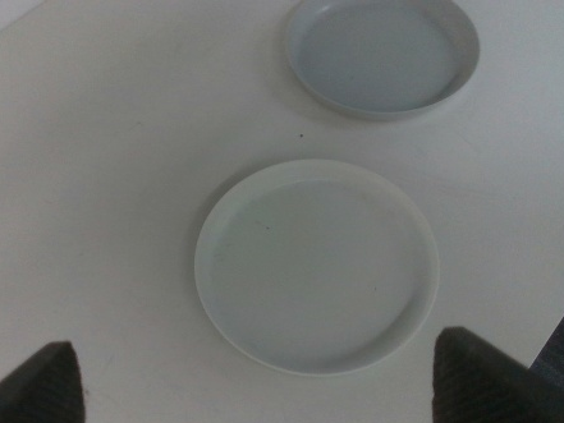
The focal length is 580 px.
The true width of the white bowl located at x=319, y=263 is 193 mm.
Looking through the camera, the white bowl located at x=319, y=263 is about 474 mm away.
The grey bowl located at x=383, y=53 and the white bowl located at x=319, y=263 sit about 264 mm from each other.
Measured from the camera, the grey bowl located at x=383, y=53 is 607 mm away.
